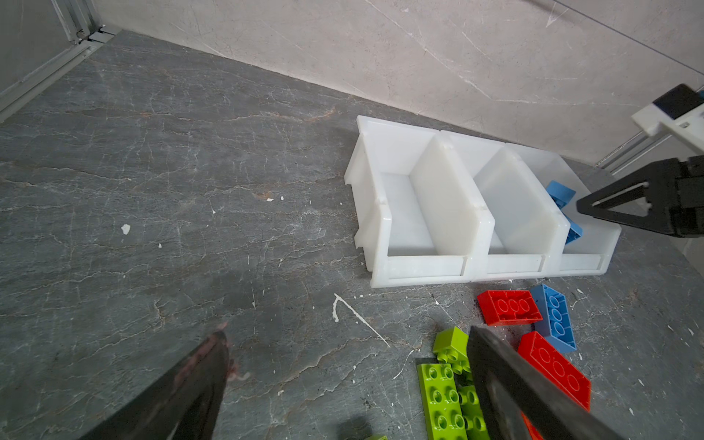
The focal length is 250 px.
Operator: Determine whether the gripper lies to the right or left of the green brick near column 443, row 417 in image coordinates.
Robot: Left
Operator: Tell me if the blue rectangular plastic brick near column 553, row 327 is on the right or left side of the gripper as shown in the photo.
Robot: Right
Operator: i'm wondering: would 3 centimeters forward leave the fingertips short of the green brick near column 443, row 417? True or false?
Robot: True
